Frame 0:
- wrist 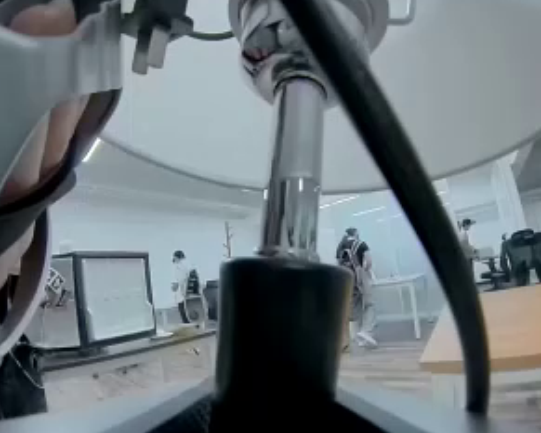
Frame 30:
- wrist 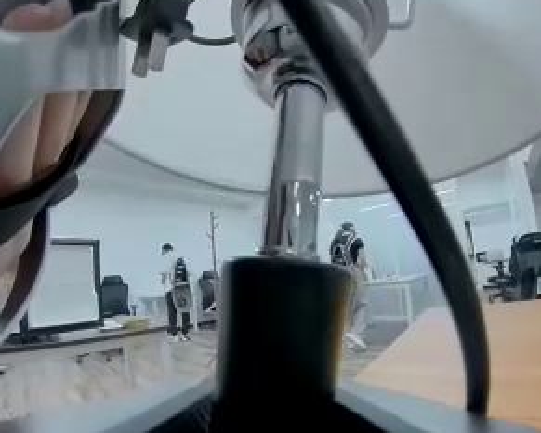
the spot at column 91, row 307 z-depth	1.14 metres
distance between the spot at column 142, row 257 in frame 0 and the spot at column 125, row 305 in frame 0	0.26 metres
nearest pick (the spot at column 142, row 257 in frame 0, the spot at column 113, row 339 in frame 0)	the spot at column 113, row 339 in frame 0
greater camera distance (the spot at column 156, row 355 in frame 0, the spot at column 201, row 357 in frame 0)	the spot at column 201, row 357 in frame 0
